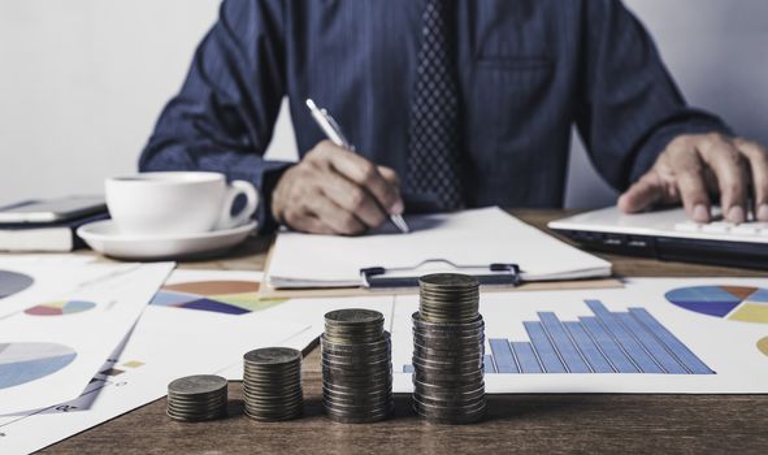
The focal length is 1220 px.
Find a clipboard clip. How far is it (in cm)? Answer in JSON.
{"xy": [413, 274], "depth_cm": 77.1}
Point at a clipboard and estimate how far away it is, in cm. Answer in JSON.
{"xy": [415, 289], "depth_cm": 76.5}
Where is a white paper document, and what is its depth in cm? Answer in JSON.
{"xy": [428, 245], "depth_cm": 86.6}
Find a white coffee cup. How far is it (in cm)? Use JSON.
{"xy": [177, 203], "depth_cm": 86.8}
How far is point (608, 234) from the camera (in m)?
0.872
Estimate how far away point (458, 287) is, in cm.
56.2
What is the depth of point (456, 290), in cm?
56.2
